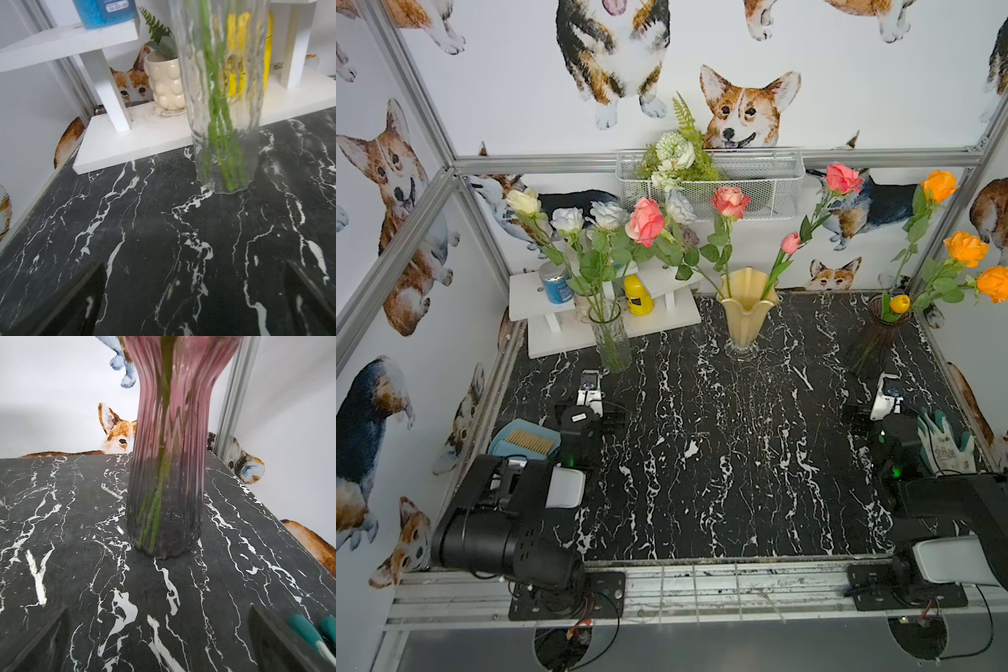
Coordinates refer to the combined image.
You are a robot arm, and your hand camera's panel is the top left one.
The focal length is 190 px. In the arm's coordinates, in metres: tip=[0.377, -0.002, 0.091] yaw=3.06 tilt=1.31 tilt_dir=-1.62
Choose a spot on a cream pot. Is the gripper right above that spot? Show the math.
Cream pot: at (167, 84)
Where the gripper would land: (210, 313)
Gap right in the image ~ -0.051 m
Gap up in the image ~ 0.291 m
Image right, in the arm's axes = (cos(yaw), sin(yaw)) = (cos(3.06), sin(3.06)) = (-0.997, 0.082)
Image up, in the arm's axes = (-sin(yaw), cos(yaw)) = (-0.082, -0.997)
Move = gap right * image right + gap up * image up = -0.051 * (-0.997, 0.082) + 0.291 * (-0.082, -0.997) = (0.027, -0.294) m
New position = tip + move = (0.377, -0.002) + (0.027, -0.294) = (0.404, -0.296) m
Length of the move = sqrt(0.027**2 + (-0.294)**2) = 0.295 m
Lined up (within 0.02 m)? 0.295 >= 0.02, so no
